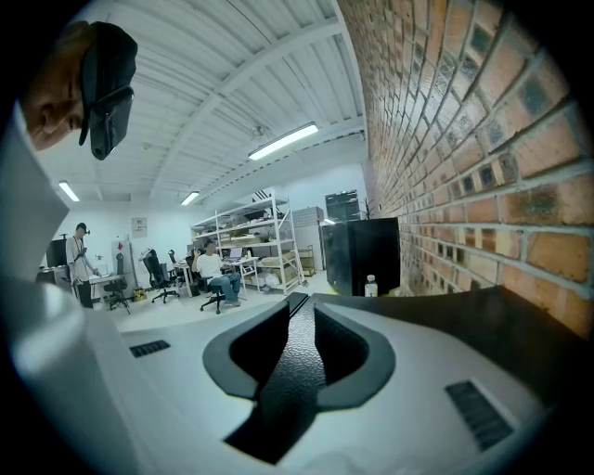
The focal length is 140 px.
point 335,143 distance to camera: 2.47 m
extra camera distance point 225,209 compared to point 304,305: 3.74 m
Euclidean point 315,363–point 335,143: 3.14 m
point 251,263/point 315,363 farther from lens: point 251,263
